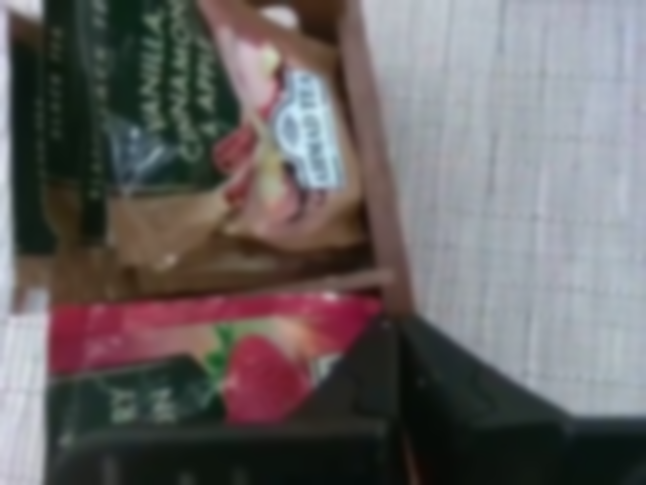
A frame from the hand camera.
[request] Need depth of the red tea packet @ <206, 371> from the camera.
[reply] 9.2 centimetres
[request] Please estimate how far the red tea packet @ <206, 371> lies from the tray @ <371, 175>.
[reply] 5.9 centimetres
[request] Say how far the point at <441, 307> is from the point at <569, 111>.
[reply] 7.7 centimetres
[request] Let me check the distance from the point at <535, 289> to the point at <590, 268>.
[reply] 1.8 centimetres
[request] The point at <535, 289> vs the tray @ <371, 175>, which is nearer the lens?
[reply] the tray @ <371, 175>
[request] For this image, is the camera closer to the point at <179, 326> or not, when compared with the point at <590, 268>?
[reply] yes
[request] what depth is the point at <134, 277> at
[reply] 10.3 centimetres
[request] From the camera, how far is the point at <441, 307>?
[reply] 14.1 centimetres
